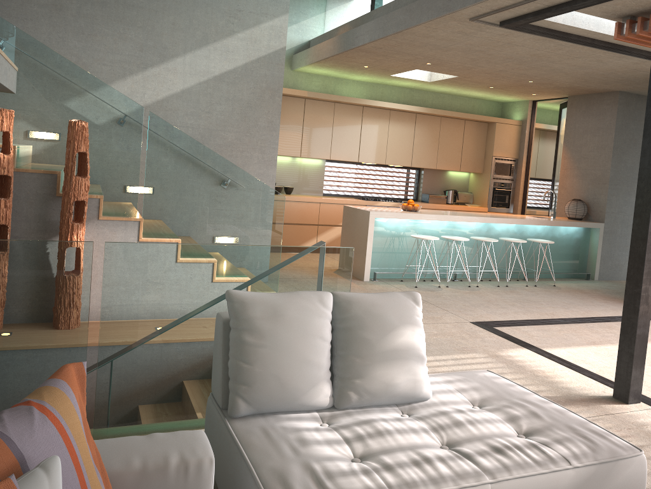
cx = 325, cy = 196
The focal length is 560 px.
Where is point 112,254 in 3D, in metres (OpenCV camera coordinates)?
(-1.02, 0.27, 2.71)

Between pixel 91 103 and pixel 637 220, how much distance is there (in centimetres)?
418

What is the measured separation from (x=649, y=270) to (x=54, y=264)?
362 centimetres

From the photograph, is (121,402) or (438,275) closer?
(121,402)

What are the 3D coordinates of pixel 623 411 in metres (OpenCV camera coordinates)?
(1.94, 1.39, 3.66)

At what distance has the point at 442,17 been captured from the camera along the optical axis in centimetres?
544

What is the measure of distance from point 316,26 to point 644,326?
7.16m

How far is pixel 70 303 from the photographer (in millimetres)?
2652

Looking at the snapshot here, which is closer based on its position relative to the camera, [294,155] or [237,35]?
[237,35]

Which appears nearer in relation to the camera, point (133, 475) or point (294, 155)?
point (133, 475)

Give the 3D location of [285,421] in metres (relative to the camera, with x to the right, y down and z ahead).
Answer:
(-0.16, 0.90, 2.26)

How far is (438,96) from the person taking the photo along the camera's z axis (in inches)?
413

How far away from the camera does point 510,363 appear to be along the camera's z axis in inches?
174

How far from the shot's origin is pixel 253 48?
6.37 metres

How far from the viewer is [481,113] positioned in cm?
1091

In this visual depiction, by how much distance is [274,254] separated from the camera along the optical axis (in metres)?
3.03

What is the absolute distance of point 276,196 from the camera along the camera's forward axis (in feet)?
17.2

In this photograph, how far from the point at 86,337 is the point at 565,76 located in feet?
23.7

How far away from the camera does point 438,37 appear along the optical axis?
6234 mm

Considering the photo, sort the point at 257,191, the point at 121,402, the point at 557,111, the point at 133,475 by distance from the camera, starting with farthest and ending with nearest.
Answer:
1. the point at 557,111
2. the point at 257,191
3. the point at 121,402
4. the point at 133,475

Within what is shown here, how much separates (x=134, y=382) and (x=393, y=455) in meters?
1.41

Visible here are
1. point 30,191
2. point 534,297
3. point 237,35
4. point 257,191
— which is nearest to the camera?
point 30,191

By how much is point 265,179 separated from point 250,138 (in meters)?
0.50
